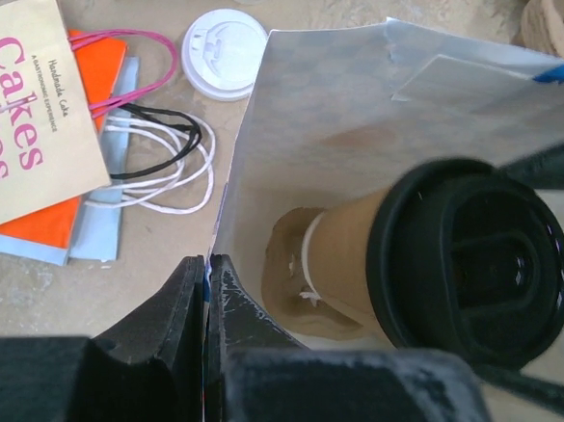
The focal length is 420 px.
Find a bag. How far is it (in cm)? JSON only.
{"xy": [336, 94], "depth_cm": 19.7}
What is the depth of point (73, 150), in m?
0.376
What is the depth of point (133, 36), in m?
0.431
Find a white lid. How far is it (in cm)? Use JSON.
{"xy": [224, 53], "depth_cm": 40.0}
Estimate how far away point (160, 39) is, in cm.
42.1
